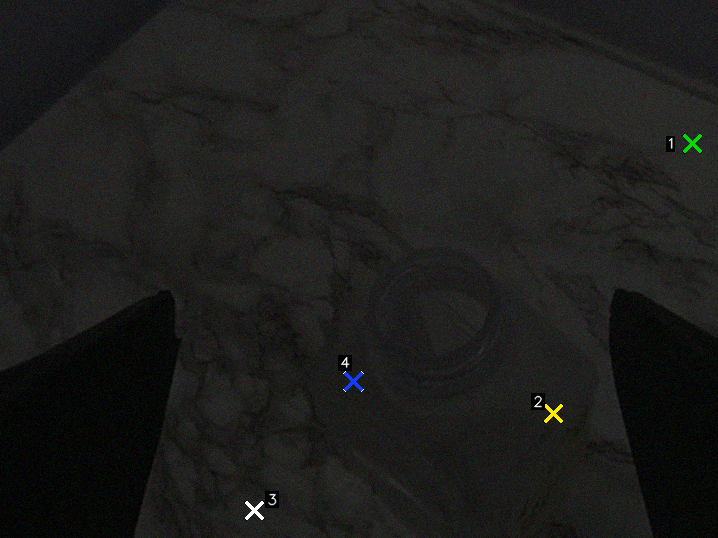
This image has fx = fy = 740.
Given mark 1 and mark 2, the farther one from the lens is mark 1.
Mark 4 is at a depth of 23 cm.
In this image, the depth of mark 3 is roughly 41 cm.
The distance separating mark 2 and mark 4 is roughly 6 cm.
